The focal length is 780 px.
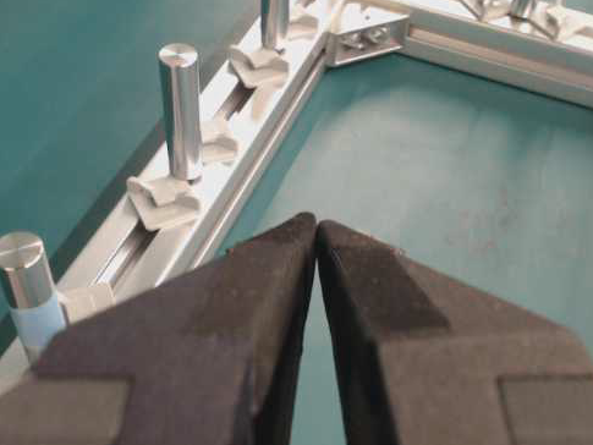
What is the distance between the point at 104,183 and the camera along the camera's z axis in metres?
0.314

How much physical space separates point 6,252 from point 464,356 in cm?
14.3

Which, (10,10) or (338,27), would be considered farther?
(10,10)

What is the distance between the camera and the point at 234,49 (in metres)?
0.316

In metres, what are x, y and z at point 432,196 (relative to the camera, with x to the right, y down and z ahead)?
(0.056, -0.011, 0.320)

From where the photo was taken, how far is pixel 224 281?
100 mm

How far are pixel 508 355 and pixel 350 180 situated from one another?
0.251 metres

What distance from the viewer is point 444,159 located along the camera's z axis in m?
0.335

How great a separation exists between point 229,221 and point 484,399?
0.755 ft

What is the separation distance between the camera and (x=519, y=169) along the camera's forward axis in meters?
0.334

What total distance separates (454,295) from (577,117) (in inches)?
11.57

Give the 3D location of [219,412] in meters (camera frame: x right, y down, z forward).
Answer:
(-0.007, 0.016, 0.068)

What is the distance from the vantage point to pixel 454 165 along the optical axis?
33.3cm

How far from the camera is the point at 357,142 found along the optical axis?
33.9 cm

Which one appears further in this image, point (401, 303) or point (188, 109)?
point (188, 109)

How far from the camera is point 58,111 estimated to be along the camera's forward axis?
340 mm

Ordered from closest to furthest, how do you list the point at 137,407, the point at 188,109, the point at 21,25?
the point at 137,407 < the point at 188,109 < the point at 21,25

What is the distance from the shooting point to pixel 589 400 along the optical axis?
6.8 centimetres

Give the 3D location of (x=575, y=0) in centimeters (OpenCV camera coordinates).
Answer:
(15.3, -12.2, 42.3)

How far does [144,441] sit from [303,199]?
0.824ft

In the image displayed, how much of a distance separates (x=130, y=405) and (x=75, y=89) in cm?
30.4

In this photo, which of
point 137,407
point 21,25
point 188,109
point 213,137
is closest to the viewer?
point 137,407
